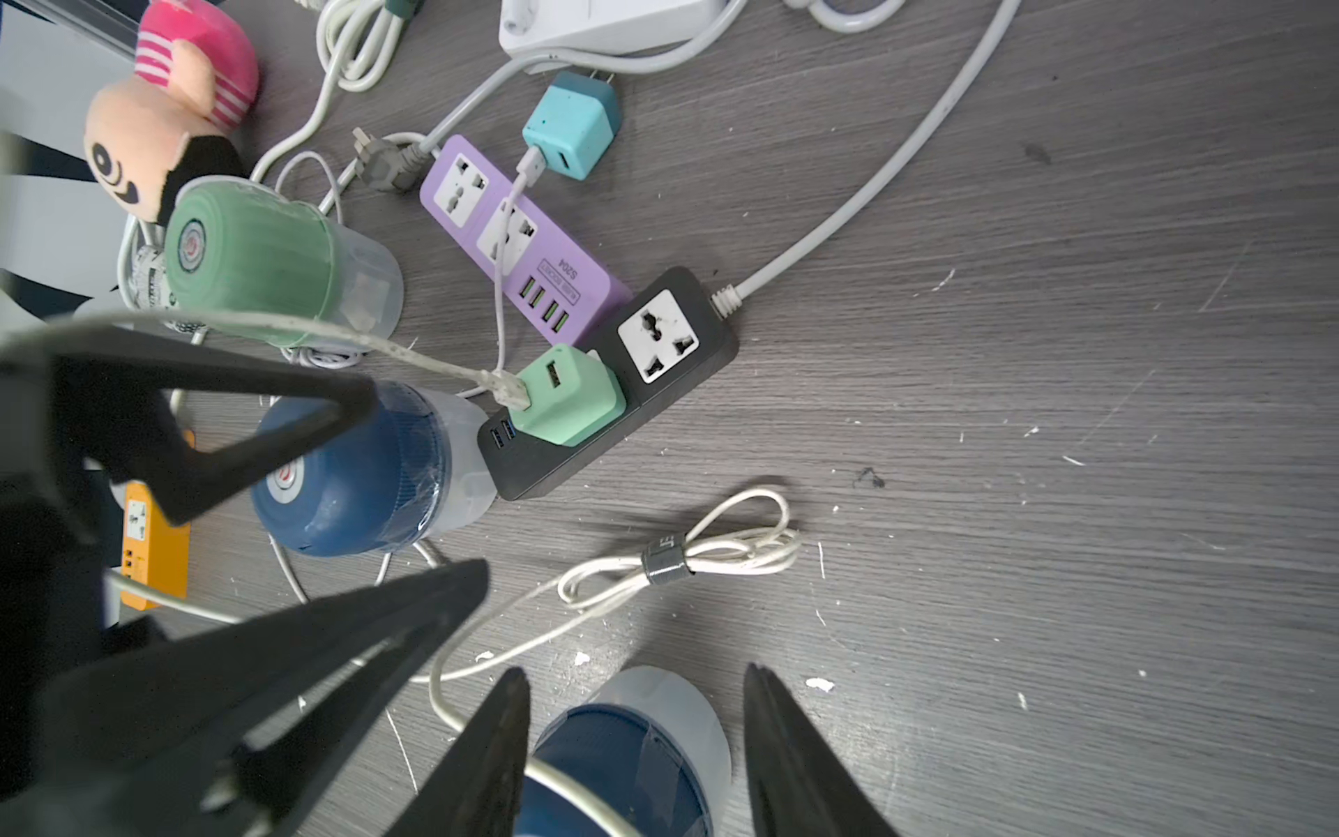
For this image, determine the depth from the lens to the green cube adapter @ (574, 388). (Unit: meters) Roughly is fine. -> From where the picture was taken, the green cube adapter @ (574, 388) is about 0.20 m away.
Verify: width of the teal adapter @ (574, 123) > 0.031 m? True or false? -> true
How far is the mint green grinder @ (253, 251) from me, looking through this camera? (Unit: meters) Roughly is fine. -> The camera sees the mint green grinder @ (253, 251) at a depth of 0.26 m.
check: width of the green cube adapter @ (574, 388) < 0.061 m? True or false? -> true
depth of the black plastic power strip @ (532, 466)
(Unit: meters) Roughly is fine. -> The black plastic power strip @ (532, 466) has a depth from the camera of 0.24 m.
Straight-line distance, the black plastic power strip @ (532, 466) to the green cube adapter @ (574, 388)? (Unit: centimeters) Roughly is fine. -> The estimated distance from the green cube adapter @ (574, 388) to the black plastic power strip @ (532, 466) is 6 cm.
